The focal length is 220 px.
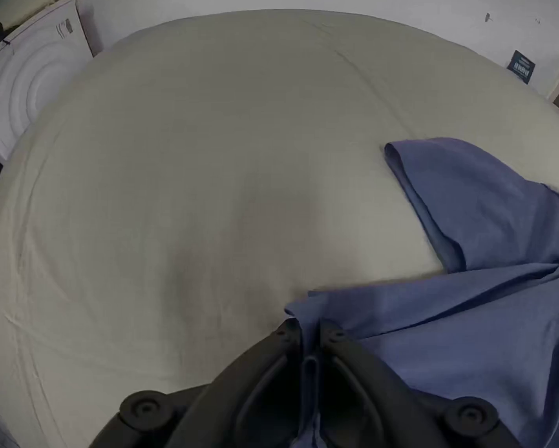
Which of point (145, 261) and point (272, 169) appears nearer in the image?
point (145, 261)

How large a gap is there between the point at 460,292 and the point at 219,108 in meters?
0.238

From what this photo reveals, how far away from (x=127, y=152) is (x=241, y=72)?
151 mm

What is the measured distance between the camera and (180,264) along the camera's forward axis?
4.78 inches

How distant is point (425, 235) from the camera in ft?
0.400

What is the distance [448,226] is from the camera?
122mm

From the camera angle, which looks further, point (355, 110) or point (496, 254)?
point (355, 110)

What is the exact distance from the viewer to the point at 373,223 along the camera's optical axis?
0.420 feet

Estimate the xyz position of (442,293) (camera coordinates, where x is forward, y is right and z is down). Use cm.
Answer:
(10.2, 9.4, 4.1)

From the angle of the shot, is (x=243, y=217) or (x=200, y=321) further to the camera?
(x=243, y=217)

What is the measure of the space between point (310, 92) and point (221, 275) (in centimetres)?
18.2

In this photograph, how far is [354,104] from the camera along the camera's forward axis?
18.1cm

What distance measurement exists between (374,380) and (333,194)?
0.350 ft

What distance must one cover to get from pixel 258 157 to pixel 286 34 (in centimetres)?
31.9

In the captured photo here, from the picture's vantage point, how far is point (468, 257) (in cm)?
11.2

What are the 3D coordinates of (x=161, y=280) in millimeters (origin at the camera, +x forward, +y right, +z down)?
(118, -70, 32)

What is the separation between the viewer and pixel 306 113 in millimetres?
175

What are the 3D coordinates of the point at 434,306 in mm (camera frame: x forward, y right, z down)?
(101, 88, 48)

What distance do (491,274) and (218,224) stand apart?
181mm

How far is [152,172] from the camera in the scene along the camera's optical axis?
15.5cm

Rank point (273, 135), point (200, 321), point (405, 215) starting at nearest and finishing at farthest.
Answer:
1. point (200, 321)
2. point (405, 215)
3. point (273, 135)

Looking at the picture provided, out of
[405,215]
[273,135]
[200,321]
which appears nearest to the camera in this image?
[200,321]

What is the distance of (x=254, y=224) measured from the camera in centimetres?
13.0
